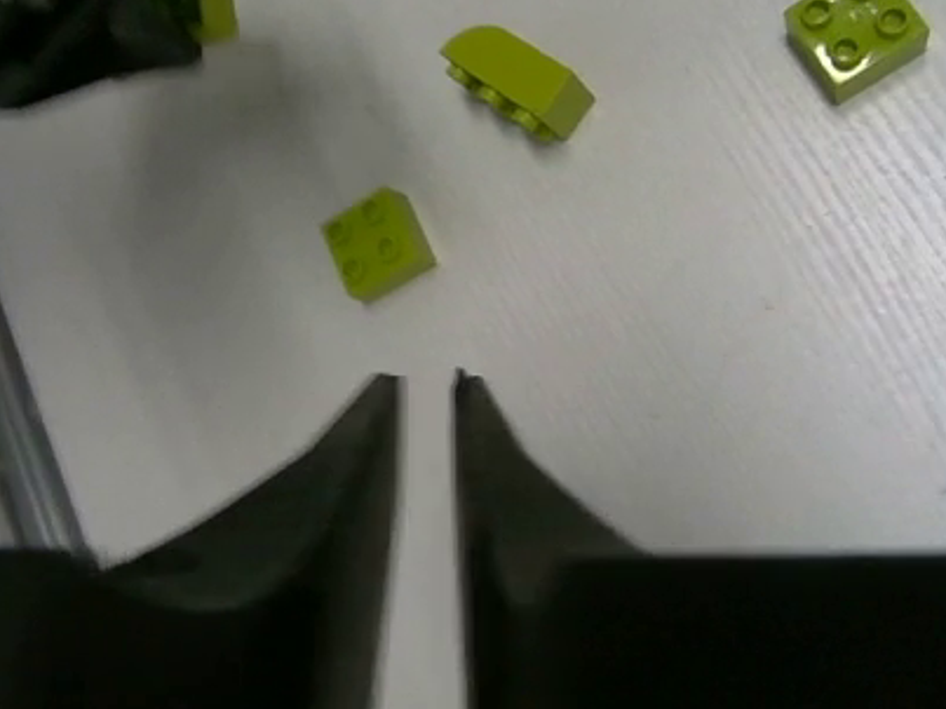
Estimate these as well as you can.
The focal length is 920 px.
The lateral correction needed for the yellow-green lego at (853, 29) is to the right.
Measured from the camera, the yellow-green lego at (853, 29) is 29 centimetres away.
